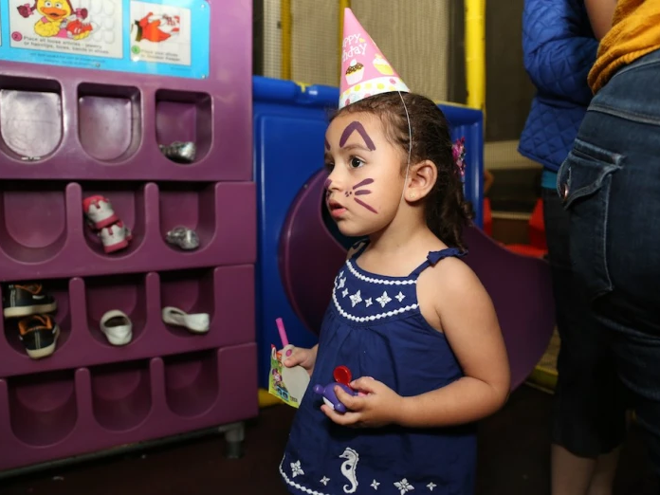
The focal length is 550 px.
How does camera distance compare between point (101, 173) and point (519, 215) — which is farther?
point (519, 215)

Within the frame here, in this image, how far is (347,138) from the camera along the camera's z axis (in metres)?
0.78

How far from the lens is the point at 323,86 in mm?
1411

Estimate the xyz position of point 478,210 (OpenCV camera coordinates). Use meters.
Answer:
(0.45, -0.11, 1.66)

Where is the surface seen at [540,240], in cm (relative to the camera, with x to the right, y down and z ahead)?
(81, -3, 211)

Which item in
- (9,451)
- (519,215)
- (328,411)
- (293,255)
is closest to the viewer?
(328,411)

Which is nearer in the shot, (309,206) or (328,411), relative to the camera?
(328,411)

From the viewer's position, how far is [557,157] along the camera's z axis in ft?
2.97

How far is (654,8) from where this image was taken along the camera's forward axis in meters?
0.44

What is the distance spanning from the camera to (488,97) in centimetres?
274

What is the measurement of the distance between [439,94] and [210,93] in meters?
0.84

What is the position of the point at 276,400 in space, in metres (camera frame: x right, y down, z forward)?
(-0.15, 0.42, 1.53)

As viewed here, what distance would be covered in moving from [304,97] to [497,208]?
63.6 inches

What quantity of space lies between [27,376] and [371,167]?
942 millimetres

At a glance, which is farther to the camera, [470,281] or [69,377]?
[69,377]

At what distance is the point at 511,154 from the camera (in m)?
2.50

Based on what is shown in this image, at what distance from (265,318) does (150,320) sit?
27cm

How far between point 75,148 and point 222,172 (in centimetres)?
30

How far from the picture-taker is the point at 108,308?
1299 millimetres

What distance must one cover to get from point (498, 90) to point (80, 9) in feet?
6.95

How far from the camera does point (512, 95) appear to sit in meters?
2.64

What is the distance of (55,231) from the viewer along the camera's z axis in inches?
48.0

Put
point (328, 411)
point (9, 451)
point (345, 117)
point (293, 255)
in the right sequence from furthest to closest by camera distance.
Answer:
1. point (293, 255)
2. point (9, 451)
3. point (345, 117)
4. point (328, 411)
